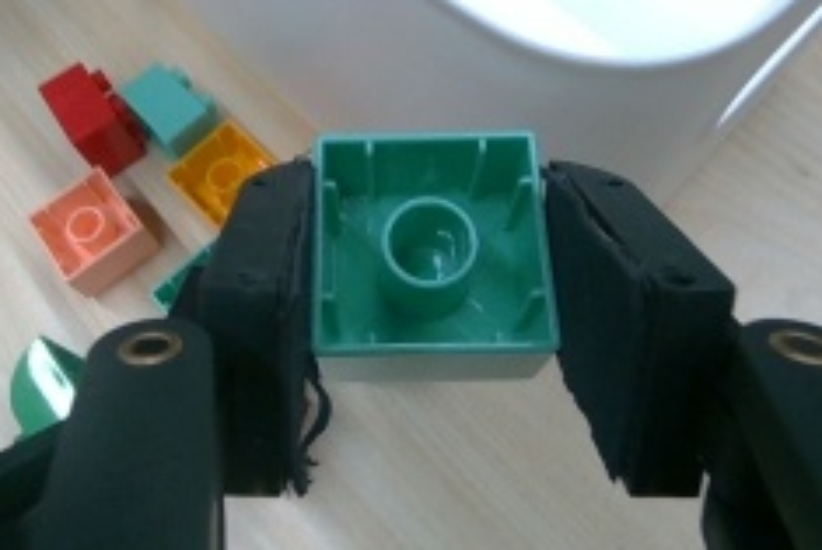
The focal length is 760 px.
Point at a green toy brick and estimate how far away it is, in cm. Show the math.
Pixel: (431, 299)
Opposite edges: (435, 134), (435, 376)
Span in pixels = 376 − 134 = 242 px
Real span ≈ 3.2 cm
Distance from the camera = focal length × real span ÷ span in pixels = 760 × 3.2 ÷ 242 = 10.0 cm
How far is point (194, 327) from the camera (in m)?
0.071
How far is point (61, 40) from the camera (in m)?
0.333
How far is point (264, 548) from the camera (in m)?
0.232
